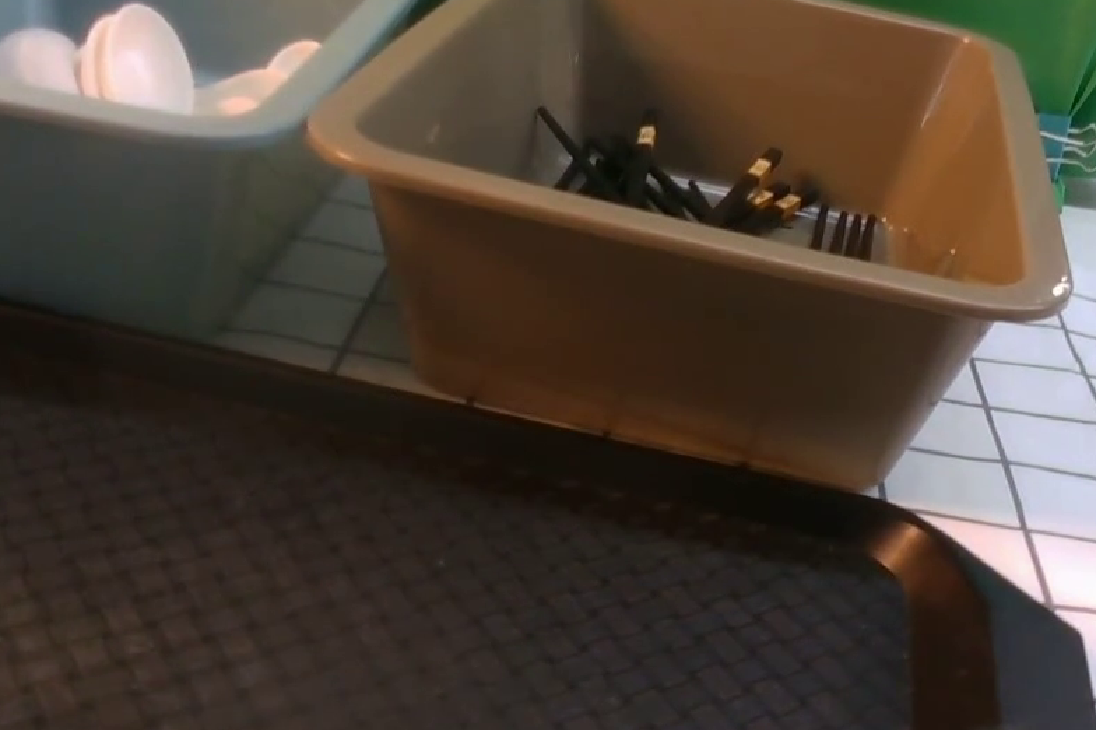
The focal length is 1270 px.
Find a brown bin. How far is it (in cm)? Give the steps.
Location: (631, 323)
Opposite edges: (311, 129), (1068, 294)
Size in the image = sqrt((1068 - 311)^2 + (294 - 129)^2) = 775 px
Real size ≈ 22.1 cm
Depth = focal length * real size / size in the image = 1270 * 22.1 / 775 = 36.2 cm
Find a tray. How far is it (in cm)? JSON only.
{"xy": [295, 666], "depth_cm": 30.8}
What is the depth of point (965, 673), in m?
0.33
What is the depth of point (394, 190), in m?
0.36
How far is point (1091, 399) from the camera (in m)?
0.51
